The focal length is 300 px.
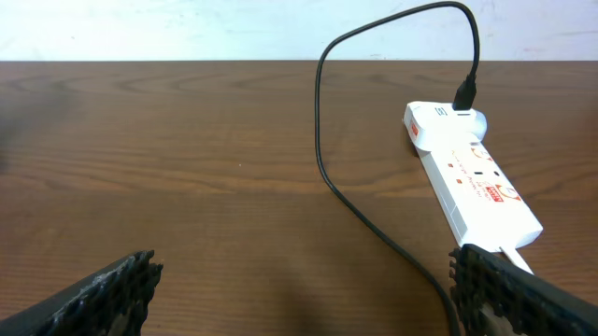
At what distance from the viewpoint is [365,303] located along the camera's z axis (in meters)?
0.214

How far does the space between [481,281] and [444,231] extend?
0.656 feet

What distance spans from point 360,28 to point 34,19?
1.906 feet

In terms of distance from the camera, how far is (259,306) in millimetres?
215

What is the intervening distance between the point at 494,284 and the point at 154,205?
0.287 metres

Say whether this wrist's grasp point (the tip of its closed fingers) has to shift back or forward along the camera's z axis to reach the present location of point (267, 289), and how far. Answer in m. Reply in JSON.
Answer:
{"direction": "forward", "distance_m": 0.129}

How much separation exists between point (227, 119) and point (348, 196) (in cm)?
20.6

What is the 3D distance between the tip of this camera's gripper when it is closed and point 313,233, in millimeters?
169

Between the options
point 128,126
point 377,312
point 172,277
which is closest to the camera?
point 377,312

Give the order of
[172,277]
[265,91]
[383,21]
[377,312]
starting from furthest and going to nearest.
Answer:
1. [383,21]
2. [265,91]
3. [172,277]
4. [377,312]

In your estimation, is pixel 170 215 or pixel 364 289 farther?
pixel 170 215

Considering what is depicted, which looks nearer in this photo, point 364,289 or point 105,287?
point 105,287

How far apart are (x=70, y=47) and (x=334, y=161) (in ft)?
1.868

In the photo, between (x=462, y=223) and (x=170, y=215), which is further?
(x=170, y=215)

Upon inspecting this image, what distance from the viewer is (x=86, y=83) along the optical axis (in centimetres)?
51.0

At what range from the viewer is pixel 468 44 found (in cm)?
54.3

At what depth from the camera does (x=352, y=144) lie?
358 millimetres

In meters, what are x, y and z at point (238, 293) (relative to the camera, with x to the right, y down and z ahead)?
(-0.042, 0.094, 0.223)

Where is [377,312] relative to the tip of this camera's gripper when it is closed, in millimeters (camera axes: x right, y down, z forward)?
(57, 67, 115)

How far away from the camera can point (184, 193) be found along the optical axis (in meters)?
0.303

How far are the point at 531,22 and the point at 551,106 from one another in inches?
7.92

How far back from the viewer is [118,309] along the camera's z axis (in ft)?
0.259

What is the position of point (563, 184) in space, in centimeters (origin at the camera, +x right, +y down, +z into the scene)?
(27.1, 1.8, 30.4)

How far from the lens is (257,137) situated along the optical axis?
0.374 meters

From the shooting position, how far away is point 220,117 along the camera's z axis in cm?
41.4

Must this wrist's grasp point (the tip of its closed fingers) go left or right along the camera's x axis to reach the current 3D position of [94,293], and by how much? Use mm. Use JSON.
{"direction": "left", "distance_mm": 48}

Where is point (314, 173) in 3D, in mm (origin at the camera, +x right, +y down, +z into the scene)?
(19, 7, 321)
